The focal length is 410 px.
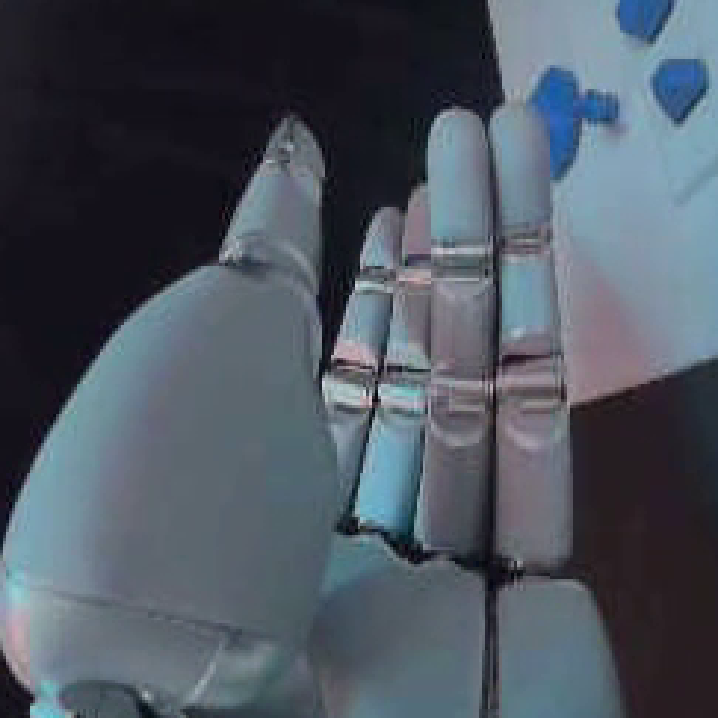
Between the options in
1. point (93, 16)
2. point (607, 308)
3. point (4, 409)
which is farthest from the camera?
point (93, 16)

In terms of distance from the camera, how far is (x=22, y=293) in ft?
2.14

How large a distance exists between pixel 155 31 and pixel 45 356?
2.399 feet

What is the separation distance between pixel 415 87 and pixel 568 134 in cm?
72.0

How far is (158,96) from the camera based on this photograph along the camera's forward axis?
2.515 feet

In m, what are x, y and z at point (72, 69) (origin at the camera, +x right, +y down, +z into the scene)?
(-0.750, -0.621, 0.760)

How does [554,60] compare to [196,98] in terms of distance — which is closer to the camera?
[554,60]

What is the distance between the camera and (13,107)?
2.371ft

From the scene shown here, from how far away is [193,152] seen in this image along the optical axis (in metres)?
0.75

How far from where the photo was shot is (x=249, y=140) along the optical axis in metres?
0.77

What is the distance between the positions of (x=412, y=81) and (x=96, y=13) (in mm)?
931

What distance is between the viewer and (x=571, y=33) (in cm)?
20.6

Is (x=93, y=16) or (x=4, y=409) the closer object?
(x=4, y=409)

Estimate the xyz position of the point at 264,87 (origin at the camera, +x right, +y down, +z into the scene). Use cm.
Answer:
(-19.9, -49.2, 79.6)

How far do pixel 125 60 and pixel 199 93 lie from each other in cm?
25.6

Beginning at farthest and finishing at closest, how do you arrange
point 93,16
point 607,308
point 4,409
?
point 93,16 > point 4,409 > point 607,308

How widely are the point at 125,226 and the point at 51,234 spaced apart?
0.635 feet

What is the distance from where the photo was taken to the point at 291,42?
2.718 ft

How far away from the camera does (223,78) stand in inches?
31.17

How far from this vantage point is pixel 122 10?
2.658 ft

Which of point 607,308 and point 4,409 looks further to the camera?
point 4,409

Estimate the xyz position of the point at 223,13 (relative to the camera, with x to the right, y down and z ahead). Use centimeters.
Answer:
(-32.5, -71.9, 83.0)

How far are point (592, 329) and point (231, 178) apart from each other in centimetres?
71.3
